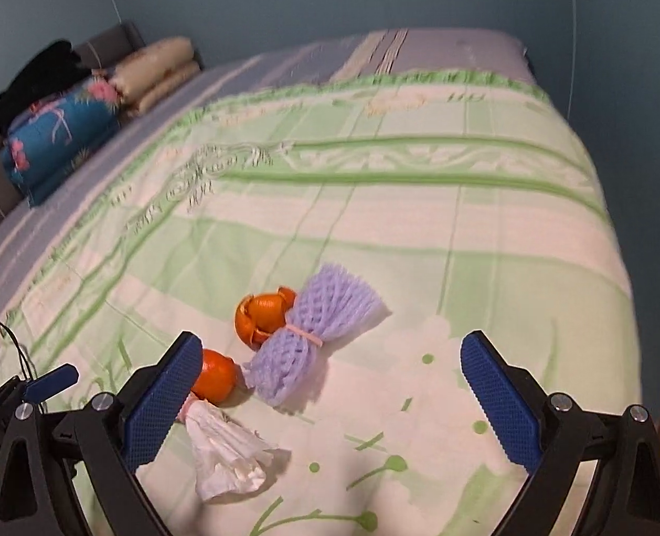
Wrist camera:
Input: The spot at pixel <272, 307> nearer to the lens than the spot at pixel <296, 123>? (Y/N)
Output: Y
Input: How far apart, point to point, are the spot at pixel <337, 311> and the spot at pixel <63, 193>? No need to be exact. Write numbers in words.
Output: one hundred thirty-one centimetres
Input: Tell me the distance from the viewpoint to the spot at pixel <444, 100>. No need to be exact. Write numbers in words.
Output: forty-five centimetres
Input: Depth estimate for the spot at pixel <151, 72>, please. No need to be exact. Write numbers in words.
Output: one hundred twenty-seven centimetres
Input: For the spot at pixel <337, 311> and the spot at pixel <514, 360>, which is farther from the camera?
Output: the spot at pixel <337, 311>
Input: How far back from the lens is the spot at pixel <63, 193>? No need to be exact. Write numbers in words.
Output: ninety-three centimetres
